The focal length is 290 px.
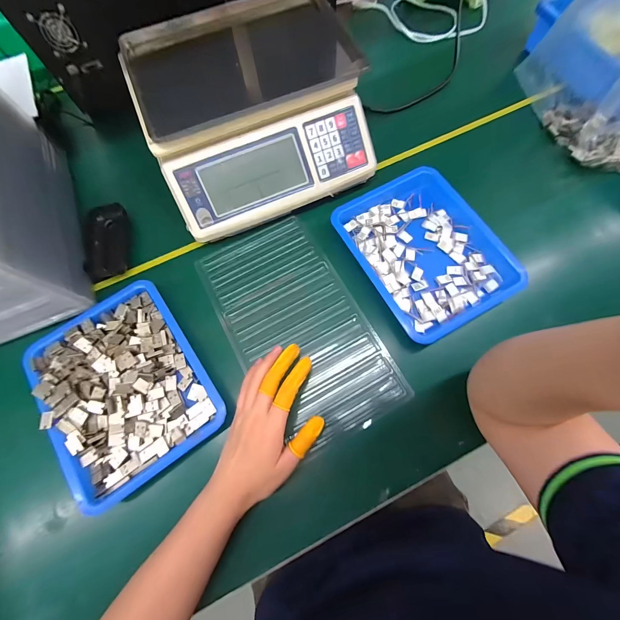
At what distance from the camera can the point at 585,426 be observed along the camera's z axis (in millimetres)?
238

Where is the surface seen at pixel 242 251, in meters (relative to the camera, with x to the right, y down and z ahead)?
(-0.095, -0.083, 0.407)

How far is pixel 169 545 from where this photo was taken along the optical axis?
27.2 cm

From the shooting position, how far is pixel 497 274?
1.221ft

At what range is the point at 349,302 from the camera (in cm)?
37.3

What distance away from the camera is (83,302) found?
372 millimetres

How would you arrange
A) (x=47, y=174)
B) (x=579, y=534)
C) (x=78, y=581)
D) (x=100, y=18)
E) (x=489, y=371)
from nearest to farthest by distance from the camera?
(x=579, y=534), (x=489, y=371), (x=78, y=581), (x=47, y=174), (x=100, y=18)

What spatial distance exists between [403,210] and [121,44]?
1.425 feet

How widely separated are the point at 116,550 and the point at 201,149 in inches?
18.17

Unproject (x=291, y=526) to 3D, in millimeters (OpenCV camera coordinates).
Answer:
(-20, 231, 306)

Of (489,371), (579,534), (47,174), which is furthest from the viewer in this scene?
(47,174)

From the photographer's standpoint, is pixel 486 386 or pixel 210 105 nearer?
pixel 486 386

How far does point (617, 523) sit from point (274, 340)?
1.044ft

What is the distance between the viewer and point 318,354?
1.205ft

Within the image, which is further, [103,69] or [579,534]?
[103,69]

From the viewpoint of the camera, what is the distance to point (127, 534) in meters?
0.304

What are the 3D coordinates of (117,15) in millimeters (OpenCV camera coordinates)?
(-291, -443, 431)

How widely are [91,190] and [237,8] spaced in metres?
0.371

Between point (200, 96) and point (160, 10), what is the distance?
11.9 cm

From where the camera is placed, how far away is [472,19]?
1.833ft

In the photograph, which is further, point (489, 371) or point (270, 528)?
point (270, 528)

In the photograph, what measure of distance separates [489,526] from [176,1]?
985 millimetres

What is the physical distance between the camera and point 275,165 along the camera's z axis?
38.2 centimetres
